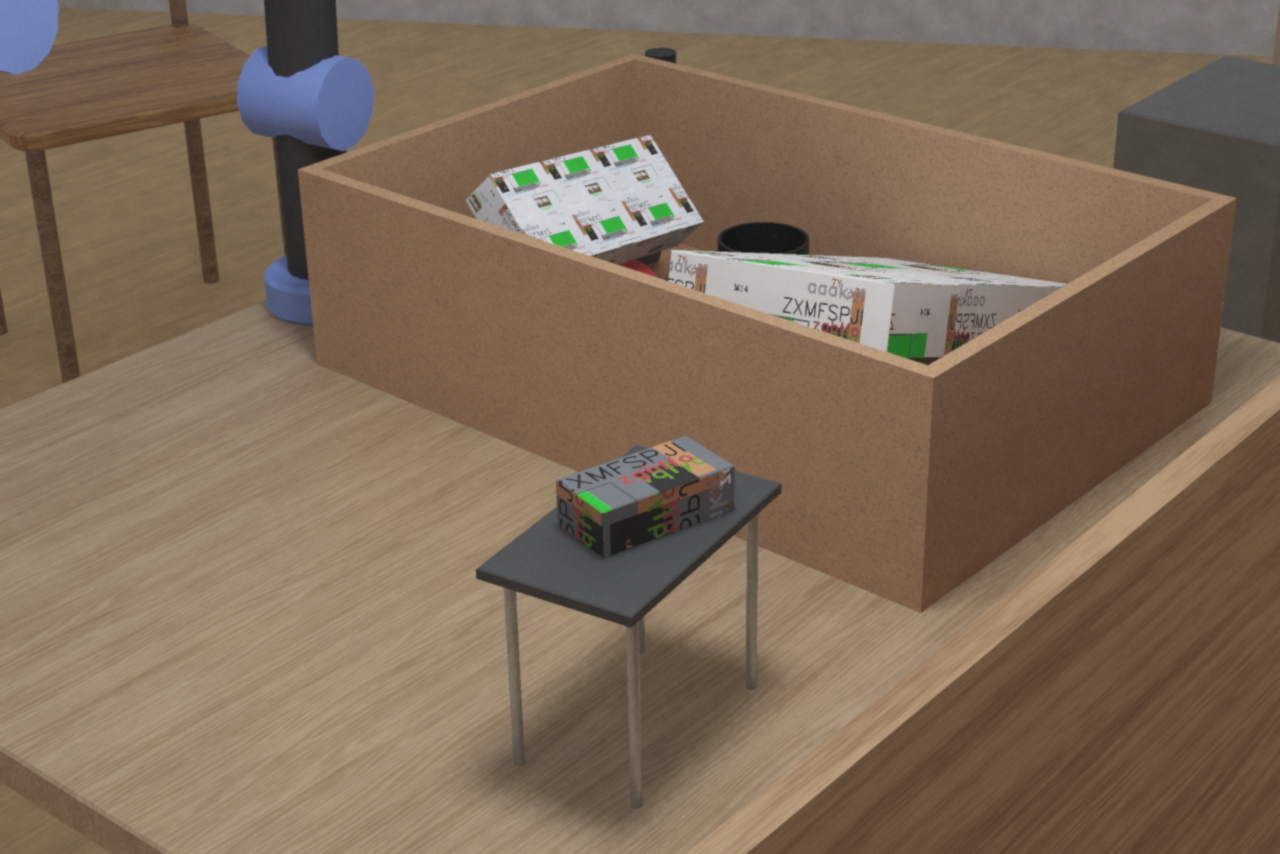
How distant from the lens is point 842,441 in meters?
1.314

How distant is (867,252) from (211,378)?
0.565 m

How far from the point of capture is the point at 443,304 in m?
1.539

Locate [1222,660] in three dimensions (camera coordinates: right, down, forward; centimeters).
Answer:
(36.6, 14.7, 127.2)

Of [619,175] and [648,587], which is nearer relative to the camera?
[648,587]

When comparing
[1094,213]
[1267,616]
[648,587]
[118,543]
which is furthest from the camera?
[1094,213]

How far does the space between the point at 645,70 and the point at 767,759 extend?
0.845 meters

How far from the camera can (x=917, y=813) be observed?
0.983 meters

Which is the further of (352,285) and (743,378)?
(352,285)

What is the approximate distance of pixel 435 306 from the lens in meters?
1.547

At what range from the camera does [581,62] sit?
471.8 centimetres

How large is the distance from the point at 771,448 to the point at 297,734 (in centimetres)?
36.9

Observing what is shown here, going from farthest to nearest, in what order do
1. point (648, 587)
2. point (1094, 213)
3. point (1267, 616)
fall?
point (1094, 213) → point (1267, 616) → point (648, 587)

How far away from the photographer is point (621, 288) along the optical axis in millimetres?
1402

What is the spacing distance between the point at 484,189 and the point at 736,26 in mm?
3444

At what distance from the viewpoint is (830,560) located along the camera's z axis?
1.360m

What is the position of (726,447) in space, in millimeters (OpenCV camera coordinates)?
(59, 14, 1388)

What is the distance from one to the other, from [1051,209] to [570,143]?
1.474 ft

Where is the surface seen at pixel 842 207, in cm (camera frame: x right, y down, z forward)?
(17.5, -18.9, 174.9)

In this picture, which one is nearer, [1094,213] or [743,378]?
[743,378]

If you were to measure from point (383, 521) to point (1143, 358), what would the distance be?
560 mm

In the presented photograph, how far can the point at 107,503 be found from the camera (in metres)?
1.472

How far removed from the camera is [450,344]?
155.1 cm
